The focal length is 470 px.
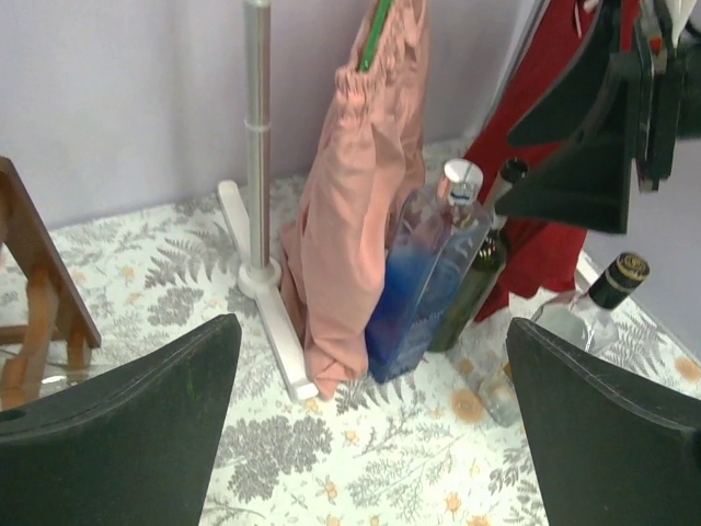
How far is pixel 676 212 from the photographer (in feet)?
2.287

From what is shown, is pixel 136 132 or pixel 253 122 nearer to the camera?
pixel 253 122

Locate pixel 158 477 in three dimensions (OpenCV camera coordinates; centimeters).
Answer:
(-3.9, 4.4, 9.8)

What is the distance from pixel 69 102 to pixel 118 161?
0.325 feet

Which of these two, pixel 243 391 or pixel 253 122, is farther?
pixel 243 391

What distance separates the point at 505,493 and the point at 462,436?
3.02 inches

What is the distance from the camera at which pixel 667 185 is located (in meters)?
0.698

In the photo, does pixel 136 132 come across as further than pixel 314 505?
Yes

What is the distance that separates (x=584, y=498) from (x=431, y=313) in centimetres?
39.8

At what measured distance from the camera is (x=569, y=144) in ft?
0.831

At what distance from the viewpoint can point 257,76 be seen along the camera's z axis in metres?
0.416

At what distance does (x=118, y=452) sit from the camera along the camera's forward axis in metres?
0.083

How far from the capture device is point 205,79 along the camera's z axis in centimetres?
61.6

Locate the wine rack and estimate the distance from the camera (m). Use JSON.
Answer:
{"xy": [38, 258], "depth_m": 0.439}

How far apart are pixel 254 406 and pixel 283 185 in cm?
37.9

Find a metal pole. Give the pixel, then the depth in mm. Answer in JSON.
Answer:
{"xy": [259, 143], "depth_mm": 468}

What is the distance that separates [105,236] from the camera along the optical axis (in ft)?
2.208

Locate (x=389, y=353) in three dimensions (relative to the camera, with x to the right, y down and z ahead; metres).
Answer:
(0.045, 0.103, 0.536)

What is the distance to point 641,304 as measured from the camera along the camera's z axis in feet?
2.483
